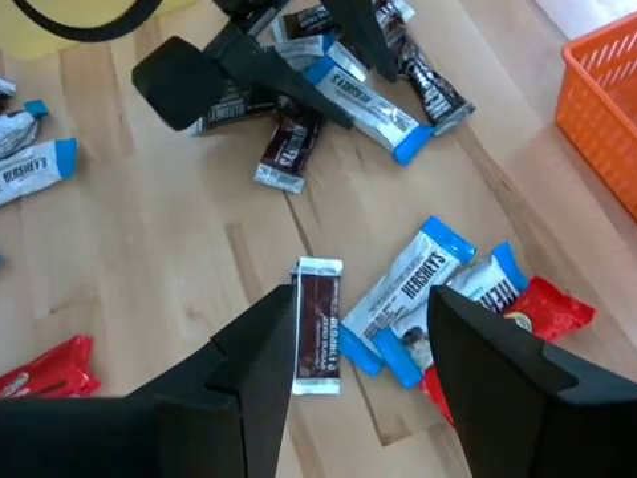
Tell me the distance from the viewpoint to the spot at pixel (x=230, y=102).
301 mm.
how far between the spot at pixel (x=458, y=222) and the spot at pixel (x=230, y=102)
175 mm.
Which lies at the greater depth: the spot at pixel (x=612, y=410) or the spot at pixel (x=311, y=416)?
The spot at pixel (x=311, y=416).
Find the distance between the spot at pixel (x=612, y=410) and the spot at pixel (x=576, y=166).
259 mm.
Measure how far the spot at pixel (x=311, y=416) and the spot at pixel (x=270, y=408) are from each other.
174 mm.
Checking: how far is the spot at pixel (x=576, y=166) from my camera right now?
264 mm.
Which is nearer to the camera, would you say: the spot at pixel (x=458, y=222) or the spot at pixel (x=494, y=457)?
The spot at pixel (x=494, y=457).
